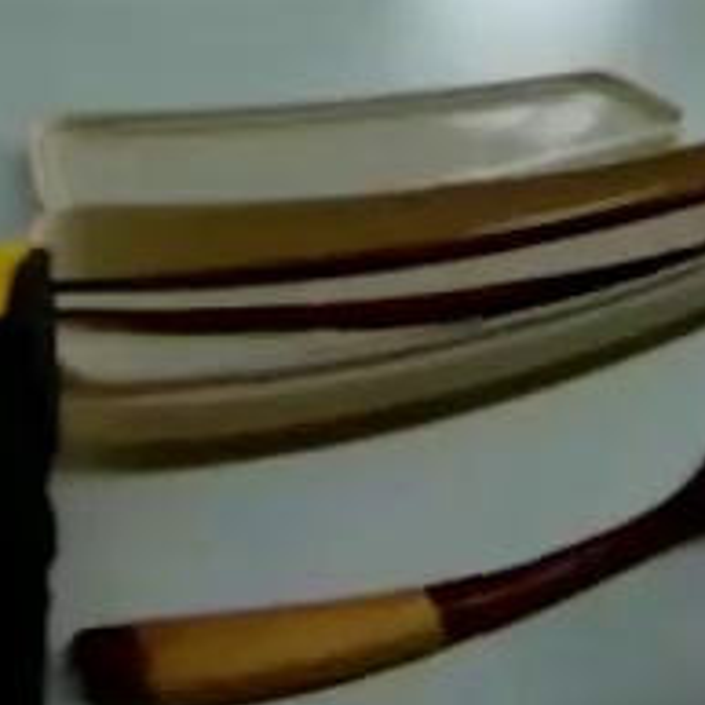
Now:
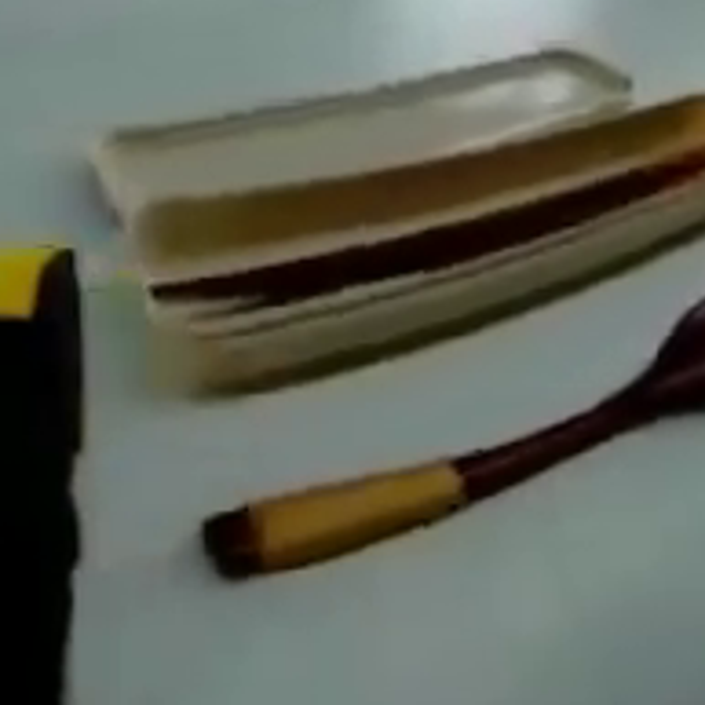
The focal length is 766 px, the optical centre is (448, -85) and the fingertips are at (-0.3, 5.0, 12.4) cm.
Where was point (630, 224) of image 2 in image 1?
[676, 285]
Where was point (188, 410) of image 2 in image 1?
[103, 478]
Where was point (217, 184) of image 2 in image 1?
[180, 190]
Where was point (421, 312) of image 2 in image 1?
[414, 379]
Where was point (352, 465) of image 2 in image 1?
[303, 584]
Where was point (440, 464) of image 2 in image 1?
[412, 593]
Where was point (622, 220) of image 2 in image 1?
[668, 281]
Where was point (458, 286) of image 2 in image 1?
[462, 351]
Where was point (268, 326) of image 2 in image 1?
[211, 381]
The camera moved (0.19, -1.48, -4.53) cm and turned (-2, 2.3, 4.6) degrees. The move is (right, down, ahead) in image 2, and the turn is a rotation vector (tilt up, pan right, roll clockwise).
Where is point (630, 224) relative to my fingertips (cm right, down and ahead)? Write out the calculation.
Match in image 1: (676, 285)
Lens distortion: too large to triangulate
Estimated depth ≈ 22.1 cm
Right of the camera ≈ 5.7 cm
Down from the camera ≈ 9.7 cm
Offset = (right, down, depth) − fingertips = (5.7, 9.7, 22.1) − (-0.3, 5.0, 12.4) = (6.0, 4.7, 9.7) cm
Between the fingers? no
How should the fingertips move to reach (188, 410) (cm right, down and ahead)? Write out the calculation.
Match in image 1: (103, 478)
Lens distortion: too large to triangulate
Estimated depth ≈ 14.5 cm
Right of the camera ≈ -6.1 cm
Down from the camera ≈ 11.7 cm
Offset = (right, down, depth) − fingertips = (-6.1, 11.7, 14.5) − (-0.3, 5.0, 12.4) = (-5.8, 6.7, 2.1) cm
Between the fingers? no
